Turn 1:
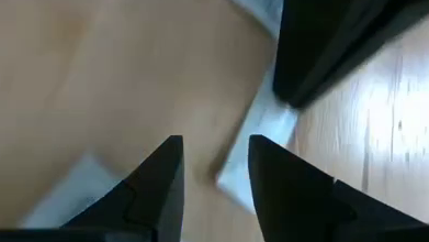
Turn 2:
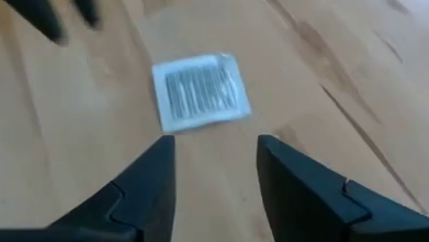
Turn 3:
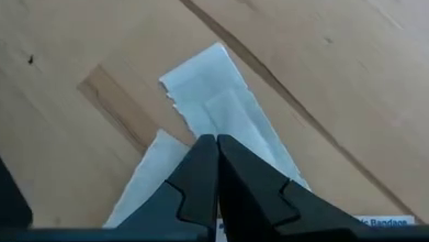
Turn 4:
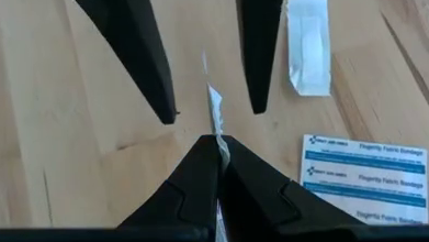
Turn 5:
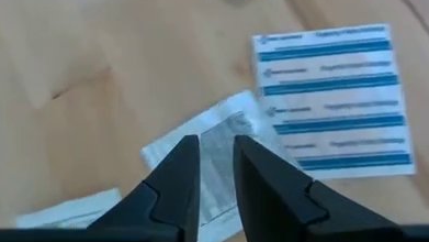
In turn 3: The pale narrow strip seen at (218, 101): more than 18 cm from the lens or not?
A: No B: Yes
A

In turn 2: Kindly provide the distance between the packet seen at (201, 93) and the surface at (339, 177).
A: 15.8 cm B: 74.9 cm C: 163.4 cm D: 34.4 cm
A

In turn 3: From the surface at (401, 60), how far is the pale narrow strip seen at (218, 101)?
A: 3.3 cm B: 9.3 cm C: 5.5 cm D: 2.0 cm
C

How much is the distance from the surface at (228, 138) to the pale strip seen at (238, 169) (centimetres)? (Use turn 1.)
1.1 cm

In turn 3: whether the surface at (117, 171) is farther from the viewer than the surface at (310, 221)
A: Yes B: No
A

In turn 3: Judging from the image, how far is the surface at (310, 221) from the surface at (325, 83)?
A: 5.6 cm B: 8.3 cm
A

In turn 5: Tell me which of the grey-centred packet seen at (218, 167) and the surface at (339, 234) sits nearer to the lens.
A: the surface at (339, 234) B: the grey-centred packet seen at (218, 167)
A

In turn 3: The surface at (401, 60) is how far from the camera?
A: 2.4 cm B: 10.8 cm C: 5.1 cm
B

